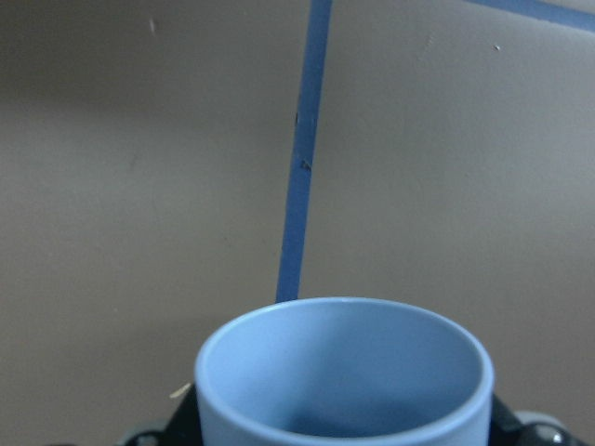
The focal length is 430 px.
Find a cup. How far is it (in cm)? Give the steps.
Location: (321, 371)
Opposite edges: (195, 371), (493, 371)
Size in pixels = 493 − 195 = 298 px
Real size ≈ 9.4 cm
Depth = focal length × real size ÷ size in pixels = 430 × 9.4 ÷ 298 = 13.6 cm
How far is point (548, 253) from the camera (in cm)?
22.0
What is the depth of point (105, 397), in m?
0.180
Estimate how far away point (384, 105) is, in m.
0.207
